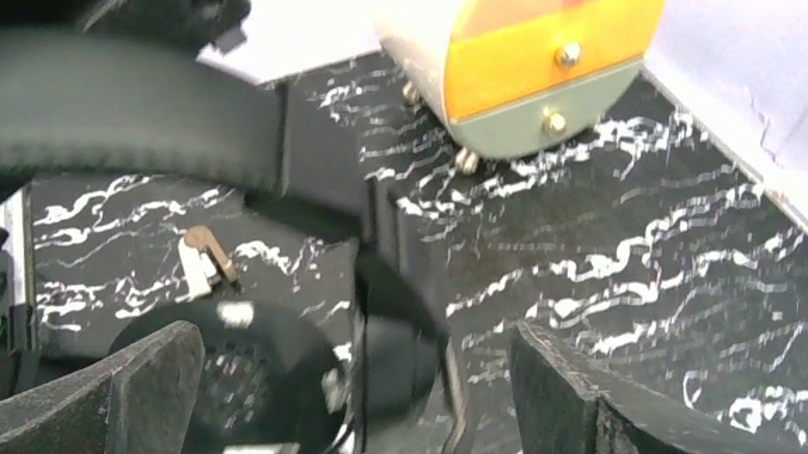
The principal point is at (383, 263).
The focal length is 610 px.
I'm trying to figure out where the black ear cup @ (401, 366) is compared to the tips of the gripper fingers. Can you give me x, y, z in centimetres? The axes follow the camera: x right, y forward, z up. (1.3, 2.2, -1.1)
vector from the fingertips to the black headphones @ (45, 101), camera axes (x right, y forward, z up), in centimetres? (-5.0, -4.6, 4.5)
